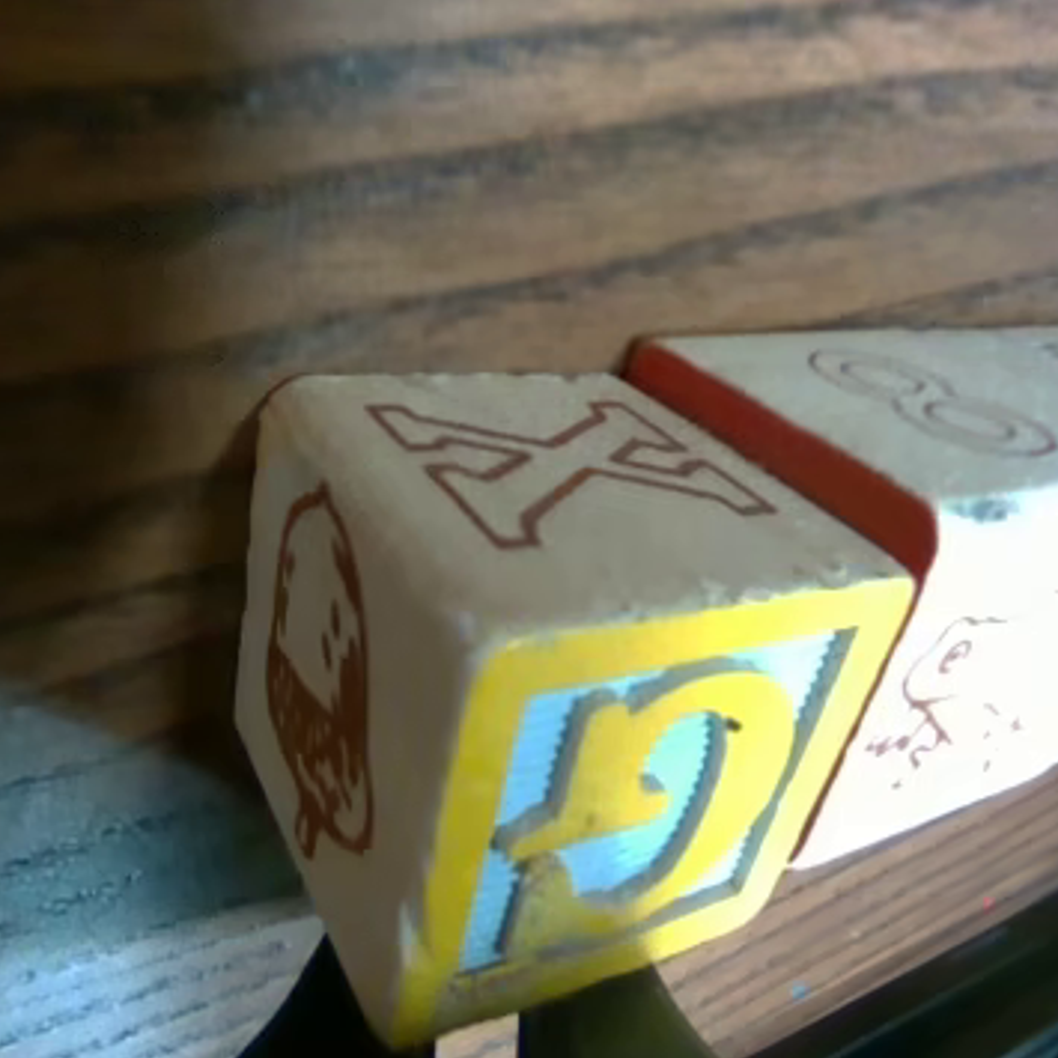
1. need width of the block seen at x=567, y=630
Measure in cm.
approx. 4 cm
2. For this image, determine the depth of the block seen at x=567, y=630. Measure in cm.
approx. 5 cm
